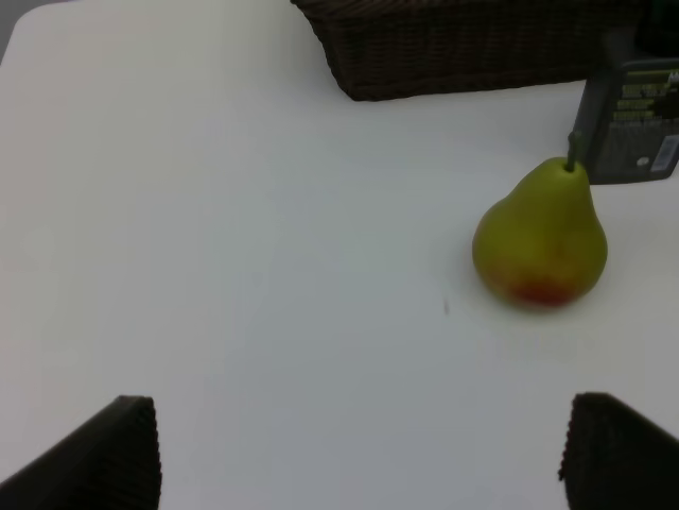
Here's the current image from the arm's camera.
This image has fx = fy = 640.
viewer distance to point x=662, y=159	40 cm
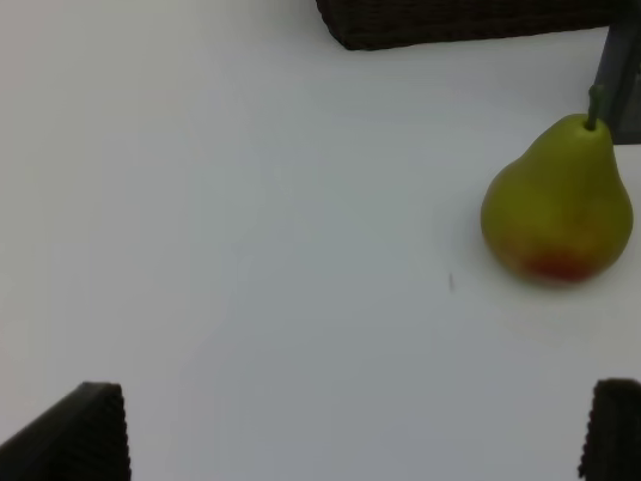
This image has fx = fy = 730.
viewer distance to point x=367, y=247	39 cm
